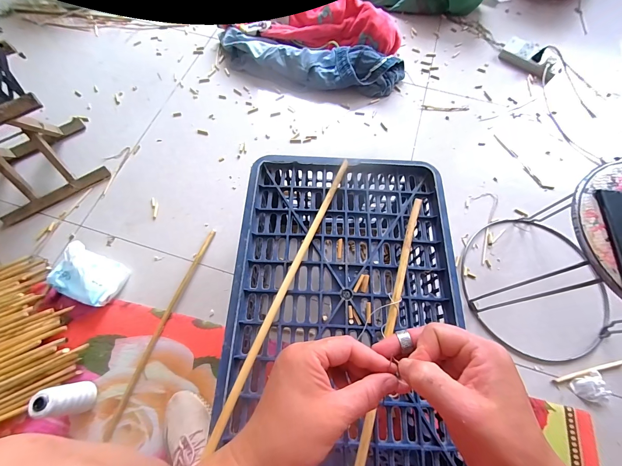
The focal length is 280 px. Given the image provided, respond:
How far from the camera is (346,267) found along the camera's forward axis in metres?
0.42

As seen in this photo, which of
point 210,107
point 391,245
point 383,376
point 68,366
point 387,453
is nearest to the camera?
point 383,376

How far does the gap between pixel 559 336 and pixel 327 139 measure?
2.694ft

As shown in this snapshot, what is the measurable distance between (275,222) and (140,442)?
0.52 m

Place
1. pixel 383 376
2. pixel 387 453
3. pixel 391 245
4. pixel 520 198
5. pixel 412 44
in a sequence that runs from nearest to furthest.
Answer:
pixel 383 376 < pixel 387 453 < pixel 391 245 < pixel 520 198 < pixel 412 44

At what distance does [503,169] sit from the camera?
837 millimetres

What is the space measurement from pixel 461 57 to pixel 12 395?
5.094 ft

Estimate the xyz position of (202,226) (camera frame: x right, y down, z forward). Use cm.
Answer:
(-29.3, -1.8, 76.1)

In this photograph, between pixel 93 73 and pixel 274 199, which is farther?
pixel 93 73

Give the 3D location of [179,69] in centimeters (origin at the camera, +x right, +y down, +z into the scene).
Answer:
(-45.3, -56.3, 97.5)

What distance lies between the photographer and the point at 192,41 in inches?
40.48

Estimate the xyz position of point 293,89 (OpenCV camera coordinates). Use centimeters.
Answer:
(-5.8, -47.8, 94.1)

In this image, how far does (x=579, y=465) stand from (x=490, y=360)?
668 millimetres

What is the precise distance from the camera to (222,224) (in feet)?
2.49

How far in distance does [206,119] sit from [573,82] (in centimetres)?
125.1

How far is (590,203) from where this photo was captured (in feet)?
1.45

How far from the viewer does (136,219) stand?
0.75 meters

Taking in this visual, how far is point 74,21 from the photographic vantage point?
3.490 ft

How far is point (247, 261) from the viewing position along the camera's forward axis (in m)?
0.42

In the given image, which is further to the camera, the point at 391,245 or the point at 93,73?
the point at 93,73

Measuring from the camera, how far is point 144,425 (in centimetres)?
56.8

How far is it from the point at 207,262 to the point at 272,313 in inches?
15.46

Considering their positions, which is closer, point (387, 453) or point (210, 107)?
point (387, 453)
